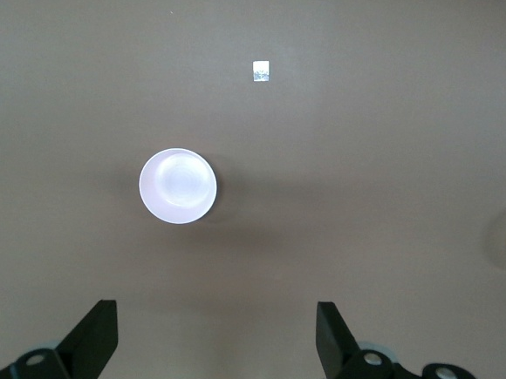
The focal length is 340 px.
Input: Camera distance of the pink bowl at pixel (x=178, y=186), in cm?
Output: 57 cm
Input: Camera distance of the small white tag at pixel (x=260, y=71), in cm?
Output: 53 cm
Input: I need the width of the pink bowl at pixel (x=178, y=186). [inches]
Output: 5 in
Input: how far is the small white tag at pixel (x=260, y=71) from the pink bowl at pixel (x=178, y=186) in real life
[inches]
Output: 9 in
